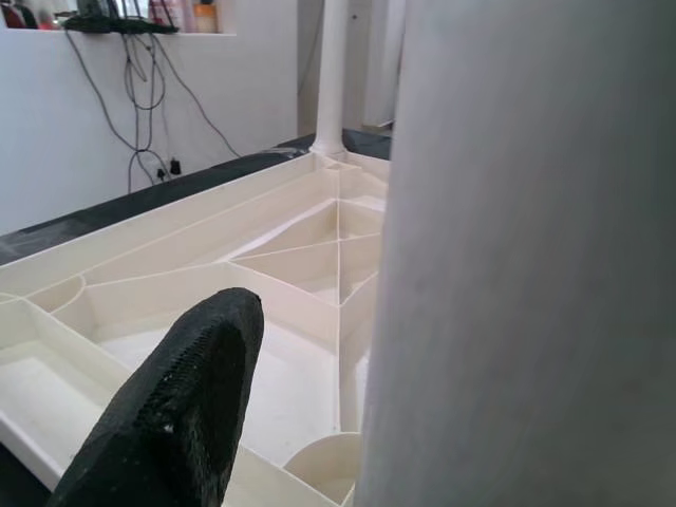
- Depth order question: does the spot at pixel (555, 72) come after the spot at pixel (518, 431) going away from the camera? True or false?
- True.
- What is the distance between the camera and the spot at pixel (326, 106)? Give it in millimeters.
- 494 mm.
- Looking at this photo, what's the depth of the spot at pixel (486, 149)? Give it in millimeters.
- 70 mm.
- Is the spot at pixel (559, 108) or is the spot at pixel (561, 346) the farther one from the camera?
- The spot at pixel (559, 108).
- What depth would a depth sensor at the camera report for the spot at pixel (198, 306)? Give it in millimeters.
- 88 mm.
